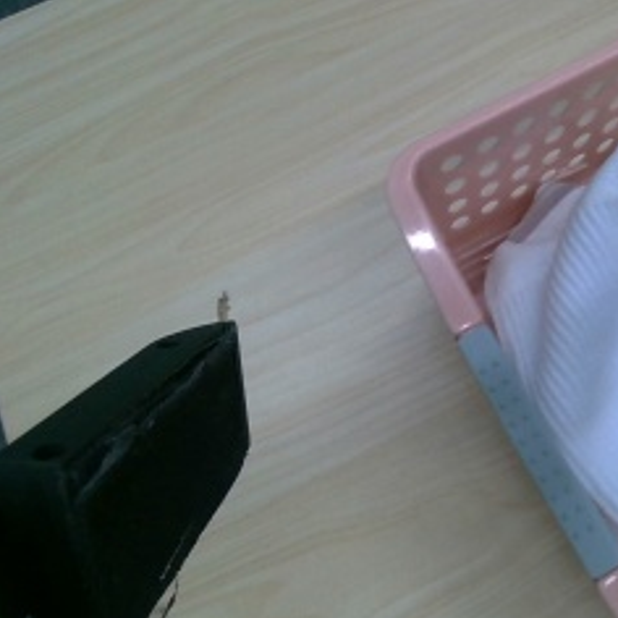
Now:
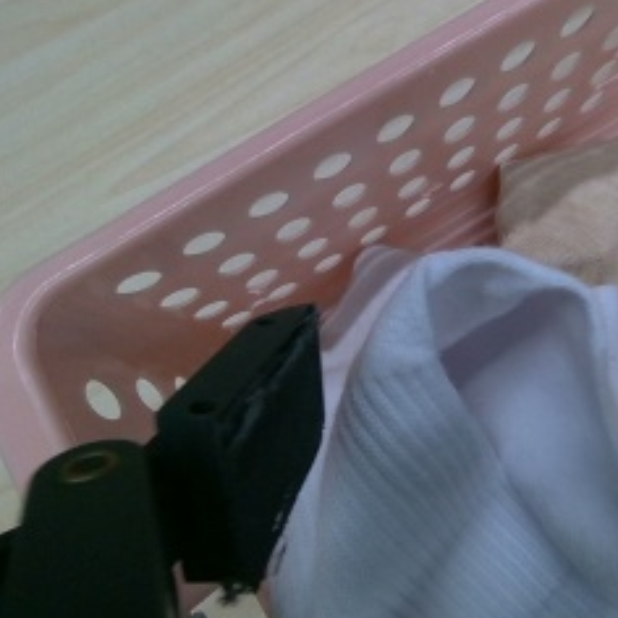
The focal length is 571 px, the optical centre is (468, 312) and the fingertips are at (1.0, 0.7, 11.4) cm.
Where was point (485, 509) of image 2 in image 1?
out of view
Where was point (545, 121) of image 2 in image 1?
out of view
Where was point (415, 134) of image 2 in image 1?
[599, 98]
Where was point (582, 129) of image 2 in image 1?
out of view
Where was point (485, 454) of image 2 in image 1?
out of view
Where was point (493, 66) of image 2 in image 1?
out of view
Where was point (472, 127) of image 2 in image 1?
out of view
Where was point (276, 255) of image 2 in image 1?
[505, 170]
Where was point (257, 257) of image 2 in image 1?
[498, 168]
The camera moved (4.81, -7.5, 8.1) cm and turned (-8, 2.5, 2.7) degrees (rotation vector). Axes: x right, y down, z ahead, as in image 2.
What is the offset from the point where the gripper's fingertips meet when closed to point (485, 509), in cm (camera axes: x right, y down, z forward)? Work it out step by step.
Same point in image 1: out of view, so can't triangulate
Depth ~ 12.4 cm
Right of the camera = (x - centre x) * depth / focal length = (485 - 468) * 12.4 / 571 = 0.4 cm
Down from the camera = (y - centre y) * depth / focal length = (509 - 312) * 12.4 / 571 = 4.3 cm
From the fingertips = (right, down, depth) - fingertips = (0.4, 4.3, 12.4) - (1.0, 0.7, 11.4) = (-0.6, 3.6, 1.0) cm
Is that point where the fingertips would close? no
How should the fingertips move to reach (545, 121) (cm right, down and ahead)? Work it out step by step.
Same point in image 1: out of view, so can't triangulate
Depth ~ 16.1 cm
Right of the camera = (x - centre x) * depth / focal length = (545 - 468) * 16.1 / 571 = 2.2 cm
Down from the camera = (y - centre y) * depth / focal length = (121 - 312) * 16.1 / 571 = -5.4 cm
From the fingertips = (right, down, depth) - fingertips = (2.2, -5.4, 16.1) - (1.0, 0.7, 11.4) = (1.2, -6.1, 4.7) cm
Is that point where the fingertips would close? no
